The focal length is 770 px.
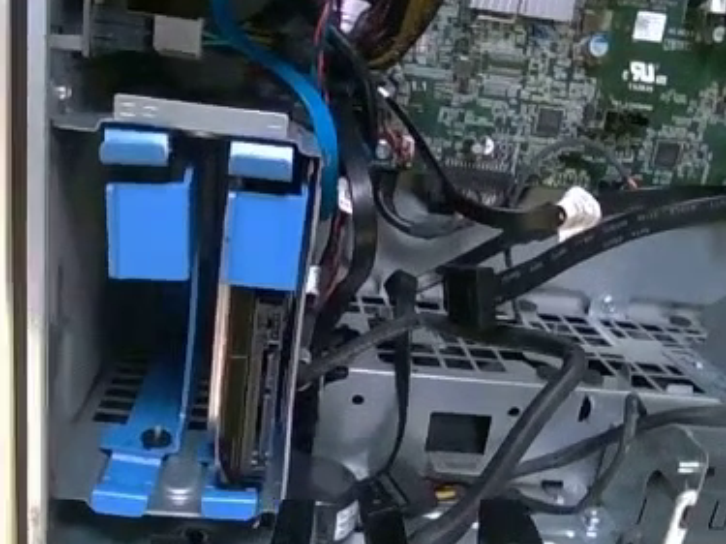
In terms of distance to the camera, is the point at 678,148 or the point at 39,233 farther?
the point at 678,148

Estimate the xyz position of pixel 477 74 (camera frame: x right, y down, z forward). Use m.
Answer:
(0.049, -0.085, 0.332)

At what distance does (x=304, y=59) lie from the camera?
0.253 metres

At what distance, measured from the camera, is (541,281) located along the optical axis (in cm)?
19.0

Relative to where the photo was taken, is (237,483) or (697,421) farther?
(697,421)

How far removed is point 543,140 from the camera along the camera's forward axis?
344mm

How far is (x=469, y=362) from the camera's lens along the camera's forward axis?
0.990 feet

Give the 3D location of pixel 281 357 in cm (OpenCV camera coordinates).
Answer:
(-2.4, 2.5, 22.3)

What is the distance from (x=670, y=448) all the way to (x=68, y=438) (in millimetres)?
199

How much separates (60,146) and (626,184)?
24.7cm

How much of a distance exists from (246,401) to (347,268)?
0.056 m

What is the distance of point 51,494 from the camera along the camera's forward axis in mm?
217

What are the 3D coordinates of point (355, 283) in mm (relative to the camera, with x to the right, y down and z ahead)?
(-3, 4, 253)

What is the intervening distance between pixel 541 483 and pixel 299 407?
3.95 inches

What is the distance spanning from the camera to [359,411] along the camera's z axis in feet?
0.942

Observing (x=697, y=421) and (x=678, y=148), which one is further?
(x=678, y=148)

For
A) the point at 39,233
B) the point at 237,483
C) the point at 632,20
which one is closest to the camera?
the point at 39,233

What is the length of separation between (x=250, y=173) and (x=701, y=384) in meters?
0.217

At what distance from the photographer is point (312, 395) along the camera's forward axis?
282 mm

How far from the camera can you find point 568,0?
1.043 ft

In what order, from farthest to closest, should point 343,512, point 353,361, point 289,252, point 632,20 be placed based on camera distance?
point 632,20 → point 353,361 → point 343,512 → point 289,252

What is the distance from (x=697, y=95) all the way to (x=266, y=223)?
234 mm

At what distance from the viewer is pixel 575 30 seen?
1.084 ft
